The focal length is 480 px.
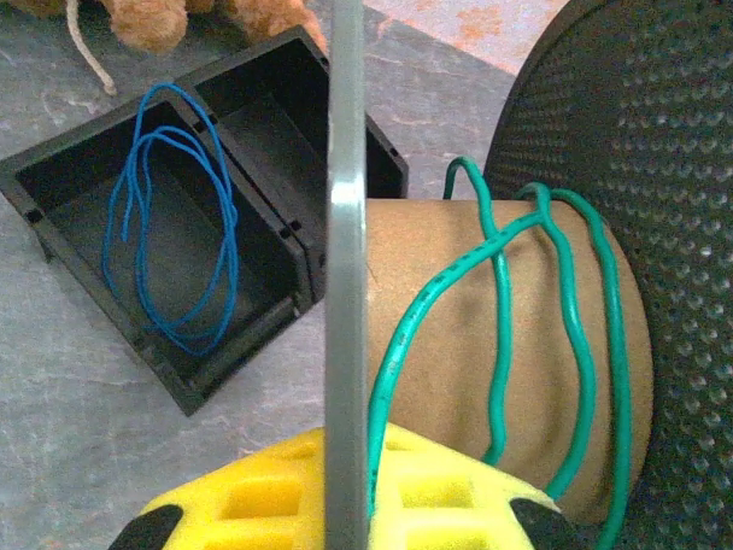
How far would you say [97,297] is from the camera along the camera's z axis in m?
0.26

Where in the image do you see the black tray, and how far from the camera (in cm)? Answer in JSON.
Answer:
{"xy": [181, 258], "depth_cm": 35.5}

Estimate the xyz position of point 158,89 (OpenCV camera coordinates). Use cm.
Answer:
(-13.3, -11.9, 29.7)

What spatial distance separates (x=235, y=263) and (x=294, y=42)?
185mm

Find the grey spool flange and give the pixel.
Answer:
(345, 198)

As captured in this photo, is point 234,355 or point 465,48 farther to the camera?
point 465,48

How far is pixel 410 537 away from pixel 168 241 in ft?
1.11

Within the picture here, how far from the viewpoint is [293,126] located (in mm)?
432

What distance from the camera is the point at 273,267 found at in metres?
0.35

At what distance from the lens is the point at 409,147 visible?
0.49 m

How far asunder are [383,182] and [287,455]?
13.57 inches

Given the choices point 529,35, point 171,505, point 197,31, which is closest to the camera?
point 171,505

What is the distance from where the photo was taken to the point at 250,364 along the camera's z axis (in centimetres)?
36.6

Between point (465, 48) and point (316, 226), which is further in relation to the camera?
point (465, 48)

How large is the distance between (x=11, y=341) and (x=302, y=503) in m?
0.32

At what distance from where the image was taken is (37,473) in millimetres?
288

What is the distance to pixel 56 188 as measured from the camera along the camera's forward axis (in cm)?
29.8

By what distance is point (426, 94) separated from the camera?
0.53 m

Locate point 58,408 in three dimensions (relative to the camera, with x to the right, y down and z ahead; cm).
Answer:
(-20.0, 8.6, 30.0)
